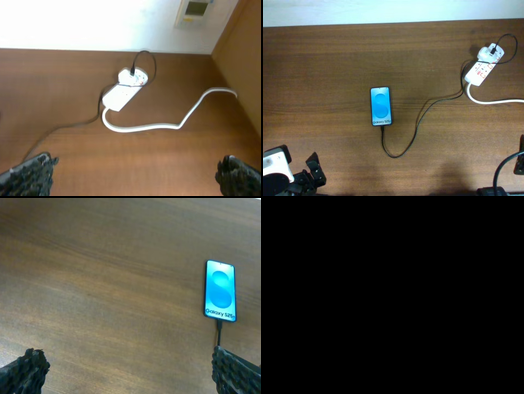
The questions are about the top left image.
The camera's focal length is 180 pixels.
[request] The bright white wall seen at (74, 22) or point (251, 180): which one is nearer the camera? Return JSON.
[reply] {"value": "point (251, 180)"}
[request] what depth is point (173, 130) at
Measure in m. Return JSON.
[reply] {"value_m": 0.571}
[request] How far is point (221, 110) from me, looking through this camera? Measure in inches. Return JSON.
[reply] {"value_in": 25.3}
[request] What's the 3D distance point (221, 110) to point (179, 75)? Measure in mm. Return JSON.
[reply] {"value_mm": 217}
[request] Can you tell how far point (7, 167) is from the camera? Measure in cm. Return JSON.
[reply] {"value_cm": 45.4}
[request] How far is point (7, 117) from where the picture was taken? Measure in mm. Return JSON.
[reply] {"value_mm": 539}
